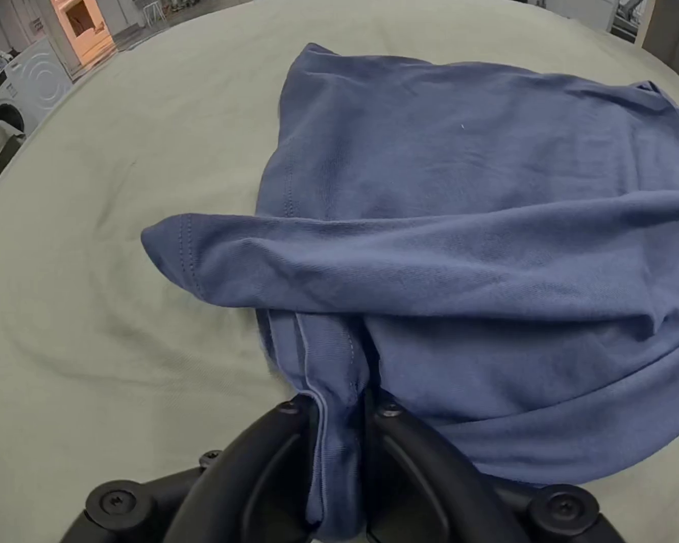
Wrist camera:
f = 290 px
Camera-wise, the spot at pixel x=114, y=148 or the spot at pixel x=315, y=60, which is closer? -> Checking the spot at pixel x=114, y=148 against the spot at pixel x=315, y=60, the one with less depth is the spot at pixel x=315, y=60.
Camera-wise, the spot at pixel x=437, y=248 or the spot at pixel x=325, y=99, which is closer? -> Checking the spot at pixel x=437, y=248 against the spot at pixel x=325, y=99, the one with less depth is the spot at pixel x=437, y=248.
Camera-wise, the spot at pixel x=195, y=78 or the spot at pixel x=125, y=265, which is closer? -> Checking the spot at pixel x=195, y=78 against the spot at pixel x=125, y=265, the one with less depth is the spot at pixel x=125, y=265.
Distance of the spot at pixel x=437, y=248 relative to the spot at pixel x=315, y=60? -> Measured in 3D, the distance from the spot at pixel x=315, y=60 to the spot at pixel x=437, y=248 is 148 mm.
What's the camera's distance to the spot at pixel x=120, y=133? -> From where the picture was taken, the spot at pixel x=120, y=133 is about 216 mm away.
